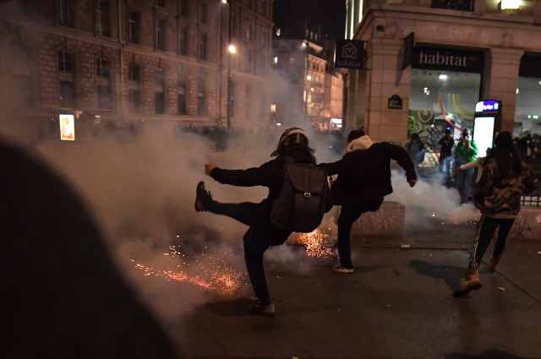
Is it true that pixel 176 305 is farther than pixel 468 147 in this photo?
No

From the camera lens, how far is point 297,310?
359 centimetres

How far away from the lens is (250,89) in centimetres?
4738

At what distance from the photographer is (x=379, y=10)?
11664mm

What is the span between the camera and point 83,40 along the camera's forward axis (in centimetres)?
2756

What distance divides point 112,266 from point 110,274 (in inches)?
8.1

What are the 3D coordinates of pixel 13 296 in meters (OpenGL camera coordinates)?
(-2.03, -0.93, -3.52)

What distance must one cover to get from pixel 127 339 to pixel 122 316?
337 millimetres

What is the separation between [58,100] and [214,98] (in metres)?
16.9

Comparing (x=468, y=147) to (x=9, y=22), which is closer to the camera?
(x=468, y=147)

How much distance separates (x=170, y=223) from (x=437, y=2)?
993 centimetres

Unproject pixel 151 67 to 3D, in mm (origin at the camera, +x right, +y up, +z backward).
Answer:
(-8936, 8459, -33500)

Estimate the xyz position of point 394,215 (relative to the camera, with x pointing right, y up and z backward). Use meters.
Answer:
(1.62, -0.48, -5.82)

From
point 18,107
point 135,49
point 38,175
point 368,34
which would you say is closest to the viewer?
point 38,175

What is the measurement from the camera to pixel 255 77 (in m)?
48.4

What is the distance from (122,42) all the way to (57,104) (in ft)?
25.2

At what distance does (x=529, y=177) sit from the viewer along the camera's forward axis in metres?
3.98

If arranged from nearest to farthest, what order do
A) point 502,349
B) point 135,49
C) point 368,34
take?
point 502,349 < point 368,34 < point 135,49

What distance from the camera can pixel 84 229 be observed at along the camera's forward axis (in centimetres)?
555

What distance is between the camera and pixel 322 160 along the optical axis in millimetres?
13148

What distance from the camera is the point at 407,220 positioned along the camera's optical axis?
272 inches

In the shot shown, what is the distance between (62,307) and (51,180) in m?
6.07

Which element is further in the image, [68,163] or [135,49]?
[135,49]
